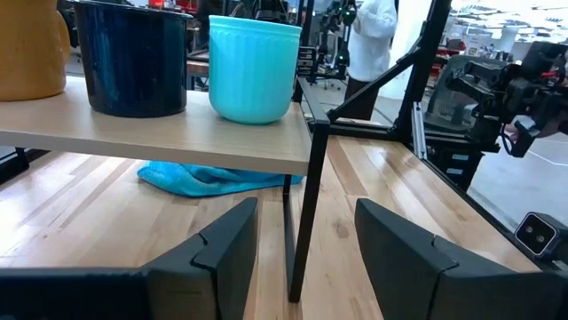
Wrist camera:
**Is the handle less than 500 mm from where the fingers end?**
Yes

**How far away along the pointing direction is the blue cloth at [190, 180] from the gripper fingertips?**
307 mm

**The amber mug sideways from the fingers: how far?**
Left: 242 mm

**In this wrist-cam shot, is the blue cloth on the left or the right side of the fingers?**
Left

**Forward gap along the tool axis between gripper tips and the amber mug?**
189 mm

**In the image, to point at the amber mug, up or down for the end effector?**
Up

